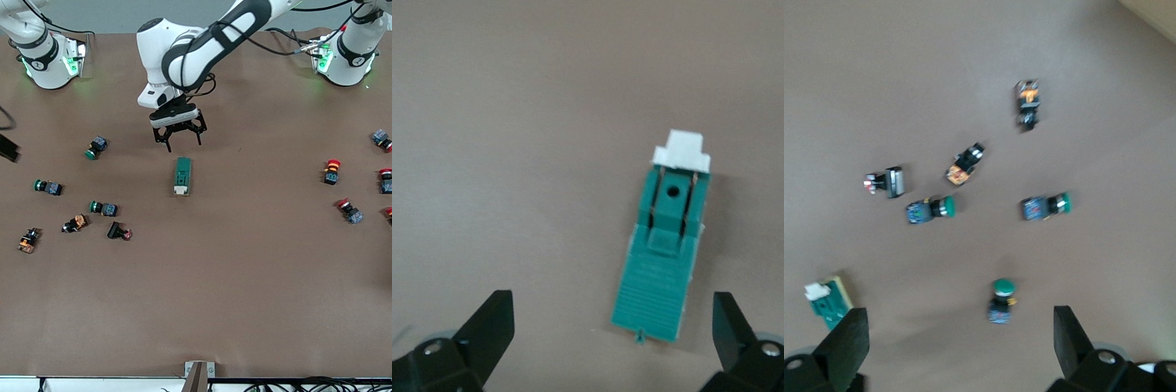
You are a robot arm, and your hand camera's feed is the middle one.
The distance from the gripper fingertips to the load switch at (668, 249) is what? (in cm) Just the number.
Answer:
7.1
